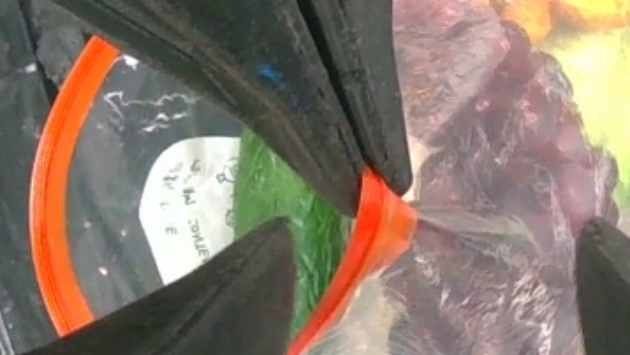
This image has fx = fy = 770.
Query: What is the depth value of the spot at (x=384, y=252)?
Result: It's roughly 144 mm from the lens.
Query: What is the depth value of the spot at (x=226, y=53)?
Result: It's roughly 103 mm from the lens.
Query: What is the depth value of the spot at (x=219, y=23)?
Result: It's roughly 98 mm from the lens.
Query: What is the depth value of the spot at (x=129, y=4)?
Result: It's roughly 118 mm from the lens.
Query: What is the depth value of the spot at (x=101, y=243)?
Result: It's roughly 441 mm from the lens.
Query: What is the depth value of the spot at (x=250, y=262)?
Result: It's roughly 121 mm from the lens.
